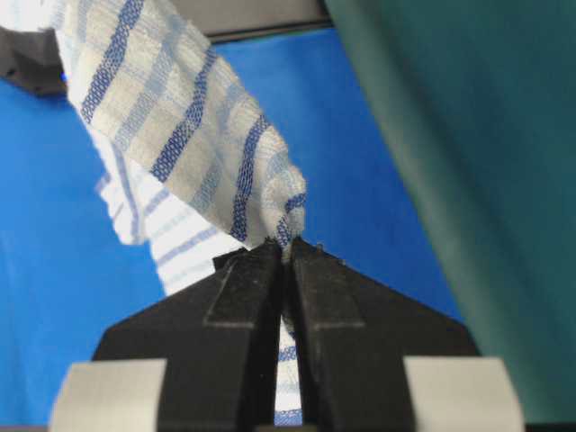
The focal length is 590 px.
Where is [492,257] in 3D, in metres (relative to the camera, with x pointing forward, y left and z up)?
(0.585, -0.208, -0.033)

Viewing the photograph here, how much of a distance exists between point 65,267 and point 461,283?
0.406 meters

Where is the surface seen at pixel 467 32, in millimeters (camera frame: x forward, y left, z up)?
(560, -175, 184)

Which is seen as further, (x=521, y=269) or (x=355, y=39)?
(x=355, y=39)

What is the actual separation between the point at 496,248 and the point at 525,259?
0.134 feet

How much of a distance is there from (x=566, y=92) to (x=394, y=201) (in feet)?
0.785

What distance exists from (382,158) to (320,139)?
0.075 m

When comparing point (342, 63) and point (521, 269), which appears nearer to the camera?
point (521, 269)

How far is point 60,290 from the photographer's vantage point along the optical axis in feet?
1.819

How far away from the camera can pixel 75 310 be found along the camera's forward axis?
548 mm

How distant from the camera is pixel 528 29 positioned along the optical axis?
0.484 meters

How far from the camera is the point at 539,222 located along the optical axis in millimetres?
513

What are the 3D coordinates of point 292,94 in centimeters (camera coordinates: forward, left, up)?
(70.4, -0.9, 15.6)

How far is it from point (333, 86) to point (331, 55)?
51 mm

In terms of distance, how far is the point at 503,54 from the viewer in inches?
20.39

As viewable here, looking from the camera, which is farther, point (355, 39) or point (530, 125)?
point (355, 39)

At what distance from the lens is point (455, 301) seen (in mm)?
621

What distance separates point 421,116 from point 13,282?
46.0 centimetres

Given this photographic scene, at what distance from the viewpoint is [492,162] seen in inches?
22.02

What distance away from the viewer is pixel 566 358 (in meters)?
0.512

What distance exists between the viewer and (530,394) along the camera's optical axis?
56.4cm
